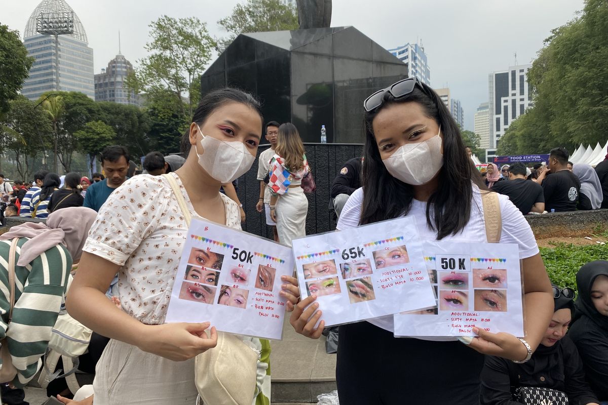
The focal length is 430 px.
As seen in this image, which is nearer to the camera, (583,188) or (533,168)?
(583,188)

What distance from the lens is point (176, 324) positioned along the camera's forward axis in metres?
1.25

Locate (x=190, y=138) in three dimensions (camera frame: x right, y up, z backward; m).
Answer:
(-0.43, 0.24, -1.61)

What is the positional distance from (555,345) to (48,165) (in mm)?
64774

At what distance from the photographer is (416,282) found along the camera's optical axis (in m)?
1.38

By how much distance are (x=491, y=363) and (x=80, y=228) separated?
2.72 meters

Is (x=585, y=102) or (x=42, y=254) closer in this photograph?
(x=42, y=254)

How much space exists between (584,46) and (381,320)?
127 feet

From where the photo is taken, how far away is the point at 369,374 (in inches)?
59.0

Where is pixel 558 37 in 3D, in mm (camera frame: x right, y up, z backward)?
(20681, 13397, -34906)

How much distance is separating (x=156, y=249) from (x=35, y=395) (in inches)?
142

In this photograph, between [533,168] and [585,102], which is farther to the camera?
[585,102]

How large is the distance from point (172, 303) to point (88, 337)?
188cm

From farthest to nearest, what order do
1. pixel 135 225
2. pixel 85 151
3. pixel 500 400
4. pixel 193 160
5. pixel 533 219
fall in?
pixel 85 151, pixel 533 219, pixel 500 400, pixel 193 160, pixel 135 225

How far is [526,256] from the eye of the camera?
1.44 meters

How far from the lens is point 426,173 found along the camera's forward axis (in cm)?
152

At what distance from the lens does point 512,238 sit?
4.70 ft

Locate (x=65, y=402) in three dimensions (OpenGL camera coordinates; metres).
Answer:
(-1.63, -1.36, -2.92)

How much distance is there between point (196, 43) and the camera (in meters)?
28.6

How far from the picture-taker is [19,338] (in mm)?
2031

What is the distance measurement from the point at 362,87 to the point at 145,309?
780 cm

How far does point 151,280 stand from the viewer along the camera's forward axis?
138 cm

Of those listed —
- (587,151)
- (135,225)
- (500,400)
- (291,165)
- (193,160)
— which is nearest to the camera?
(135,225)
